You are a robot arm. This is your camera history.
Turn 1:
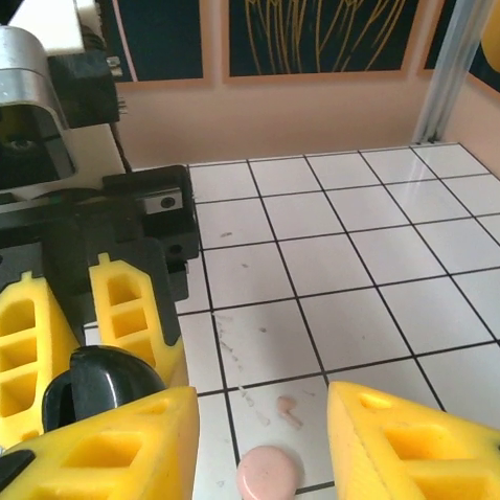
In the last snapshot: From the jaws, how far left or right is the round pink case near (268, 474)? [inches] 0.4 in to the right
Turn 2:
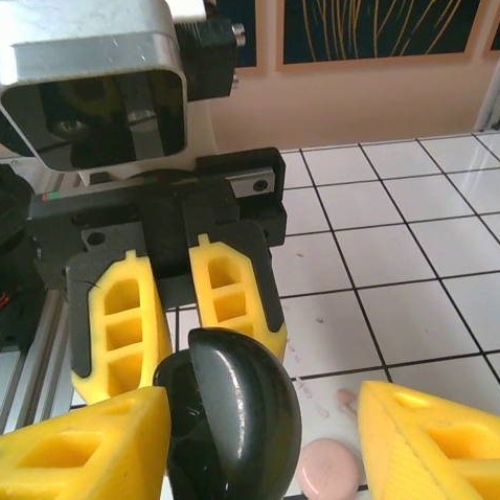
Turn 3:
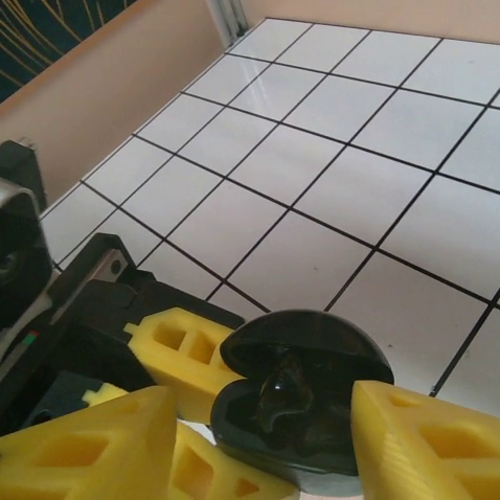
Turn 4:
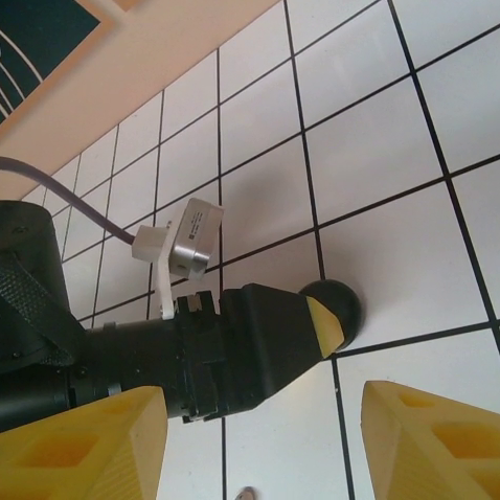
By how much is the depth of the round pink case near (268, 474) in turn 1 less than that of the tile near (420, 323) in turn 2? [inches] 4.1 in
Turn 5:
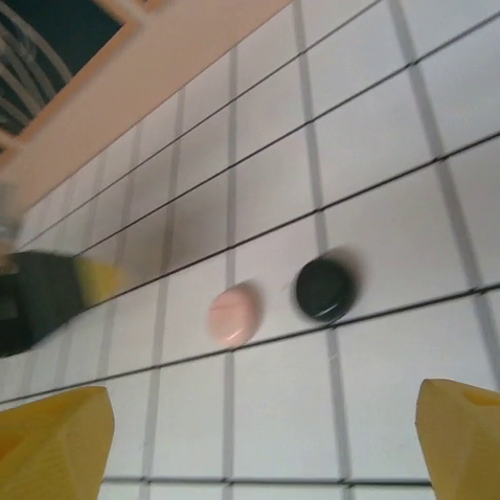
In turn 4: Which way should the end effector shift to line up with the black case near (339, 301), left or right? right
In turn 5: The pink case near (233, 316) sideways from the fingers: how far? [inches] 0.7 in to the left
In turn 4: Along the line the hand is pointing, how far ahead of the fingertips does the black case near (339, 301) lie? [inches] about 6.1 in
